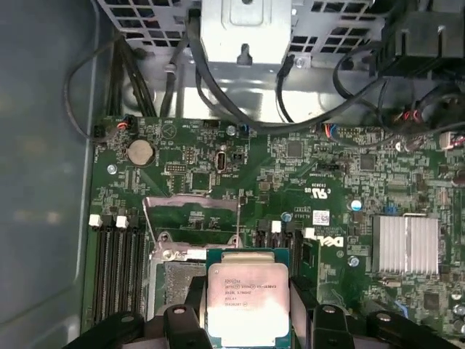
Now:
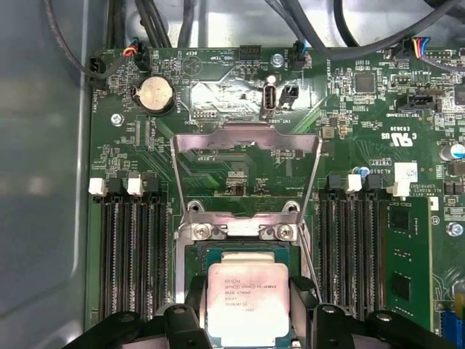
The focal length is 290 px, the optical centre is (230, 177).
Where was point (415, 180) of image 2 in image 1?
[327, 224]
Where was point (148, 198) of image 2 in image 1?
[131, 230]
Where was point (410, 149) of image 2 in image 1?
[325, 200]
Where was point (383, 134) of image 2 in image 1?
[306, 189]
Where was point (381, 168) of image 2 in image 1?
[302, 214]
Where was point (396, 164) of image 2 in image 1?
[314, 211]
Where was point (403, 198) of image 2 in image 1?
[309, 240]
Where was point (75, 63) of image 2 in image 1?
[82, 134]
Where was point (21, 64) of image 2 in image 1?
[48, 144]
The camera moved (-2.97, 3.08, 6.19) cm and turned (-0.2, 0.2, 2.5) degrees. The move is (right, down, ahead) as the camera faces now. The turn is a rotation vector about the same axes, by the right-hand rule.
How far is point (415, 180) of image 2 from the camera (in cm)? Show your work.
In image 1: (327, 224)
Lens distortion: small
Without the rotation = (327, 224) rotated by (0.2, -0.2, -2.5) degrees = (328, 219)
Disparity in x = 328 - 415 = -87 px
Pixels from centre = 328 - 230 = 98 px
Depth = (focal length * move right - pixels from centre * move ahead) / disparity = (290 * (-2.97) - 98 * 6.19) / (-87) = (-861.3 - 606.62) / (-87) = -1467.92 / (-87) = 16.9 cm
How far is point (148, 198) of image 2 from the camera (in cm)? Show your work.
In image 1: (131, 230)
Lens distortion: small
Without the rotation = (131, 230) rotated by (0.2, -0.2, -2.5) degrees = (132, 233)
Disparity in y = 233 - 198 = 35 px
Pixels from centre = 233 - 177 = 56 px
Depth = (focal length * move down - pixels from centre * move ahead) / disparity = (290 * 3.08 - 56 * 6.19) / 35 = (893.2 - 346.64) / 35 = 546.56 / 35 = 15.6 cm
